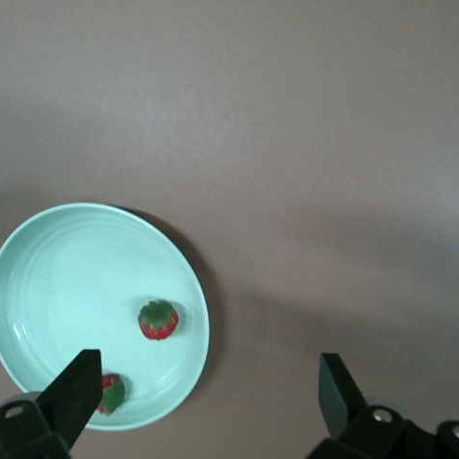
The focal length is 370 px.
The side of the gripper that the plate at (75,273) is on is the left.
To bring the tool in line with the small strawberry at (113,387), nudge it left.
To be level with the plate, the gripper must still advance 6 in.
